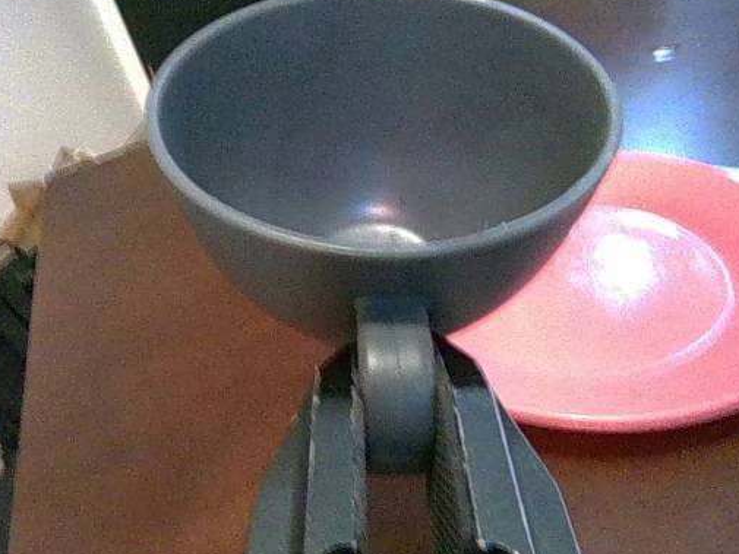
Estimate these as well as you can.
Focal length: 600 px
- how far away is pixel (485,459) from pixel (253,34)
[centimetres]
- ~11.5 cm
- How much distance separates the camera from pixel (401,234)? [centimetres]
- ~18.1 cm
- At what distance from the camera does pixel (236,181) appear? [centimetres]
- ~15.2 cm
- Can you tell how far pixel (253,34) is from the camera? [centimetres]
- ~14.2 cm
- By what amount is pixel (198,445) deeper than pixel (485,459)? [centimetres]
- ~20.6 cm
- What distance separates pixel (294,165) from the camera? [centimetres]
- ~16.7 cm
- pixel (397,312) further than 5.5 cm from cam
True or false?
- True
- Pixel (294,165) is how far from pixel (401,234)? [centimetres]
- ~3.8 cm
